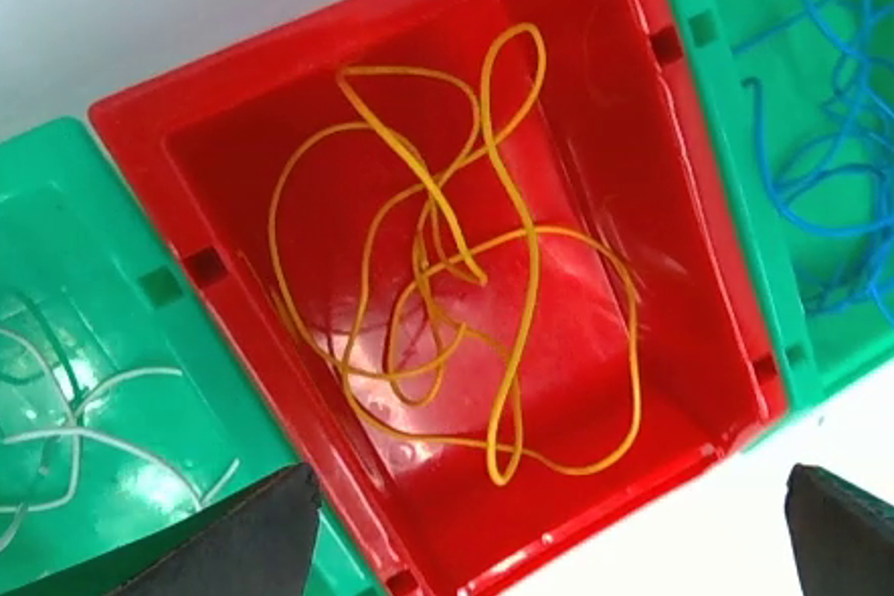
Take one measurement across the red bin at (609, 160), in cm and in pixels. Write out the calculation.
Actual size ≈ 11.8 cm
Opposite edges: (251, 370), (716, 173)
Size in pixels = √((716 − 251)² + (370 − 173)²) = 505 px
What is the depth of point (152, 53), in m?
0.214
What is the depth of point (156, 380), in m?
0.236
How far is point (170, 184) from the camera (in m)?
0.152
